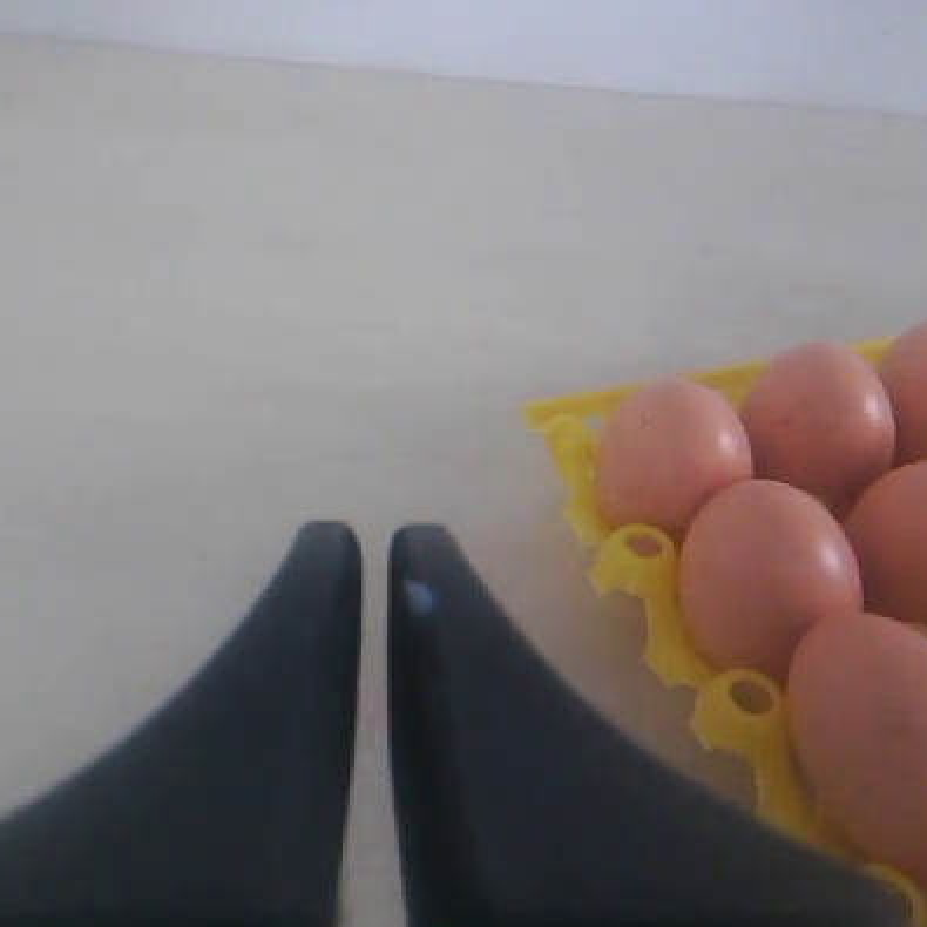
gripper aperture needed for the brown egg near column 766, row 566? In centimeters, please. I'd say 4.5 cm.
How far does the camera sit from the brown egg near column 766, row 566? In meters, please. It's about 0.273 m away.
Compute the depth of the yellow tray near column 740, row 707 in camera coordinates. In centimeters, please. Approximately 26.9 cm.
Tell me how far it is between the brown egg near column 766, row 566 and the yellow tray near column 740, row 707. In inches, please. Roughly 1.3 in in a straight line.
